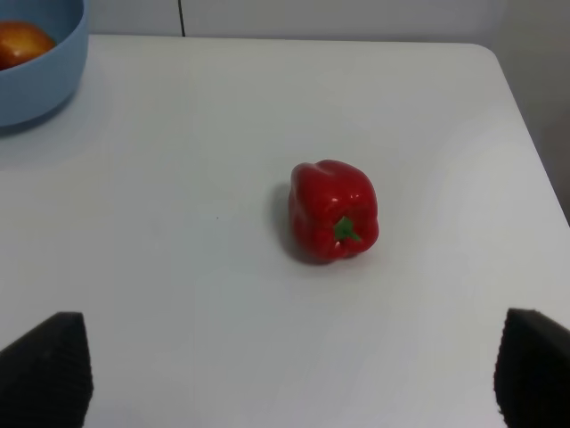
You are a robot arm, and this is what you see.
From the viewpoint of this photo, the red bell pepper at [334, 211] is 42cm away.
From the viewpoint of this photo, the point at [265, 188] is 51cm away.
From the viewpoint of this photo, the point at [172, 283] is 44cm away.
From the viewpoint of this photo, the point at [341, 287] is 44cm away.
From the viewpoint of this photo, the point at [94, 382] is 38cm away.
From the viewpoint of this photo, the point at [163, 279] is 44cm away.
